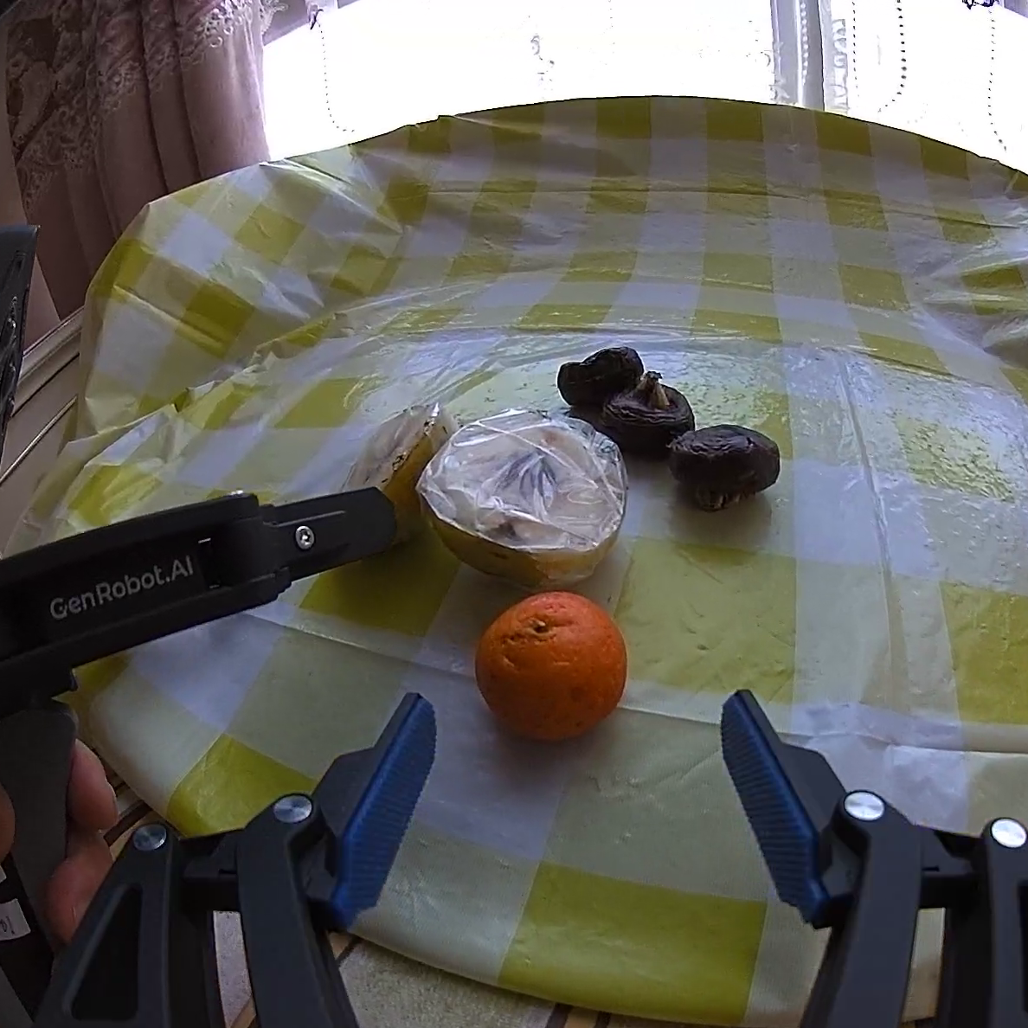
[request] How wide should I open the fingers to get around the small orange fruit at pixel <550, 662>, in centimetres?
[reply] Approx. 3.7 centimetres.
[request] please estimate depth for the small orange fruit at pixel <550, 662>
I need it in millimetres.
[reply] Approx. 122 millimetres.
